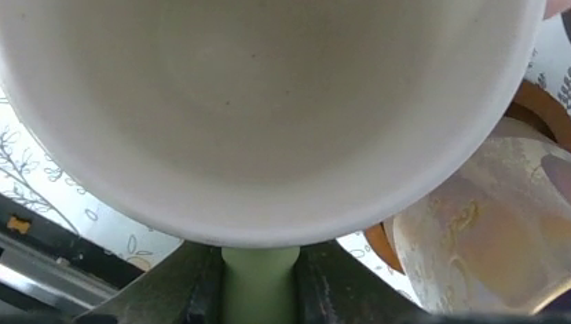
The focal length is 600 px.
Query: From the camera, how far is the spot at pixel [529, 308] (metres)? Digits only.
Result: 0.170
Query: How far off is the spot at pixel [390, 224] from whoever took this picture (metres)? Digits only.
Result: 0.283
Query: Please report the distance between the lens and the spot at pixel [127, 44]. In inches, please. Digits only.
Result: 4.5
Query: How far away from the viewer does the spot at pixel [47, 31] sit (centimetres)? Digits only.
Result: 8.9
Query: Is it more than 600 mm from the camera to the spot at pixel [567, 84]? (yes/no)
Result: No
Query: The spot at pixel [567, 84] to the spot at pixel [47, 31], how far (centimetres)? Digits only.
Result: 25.6
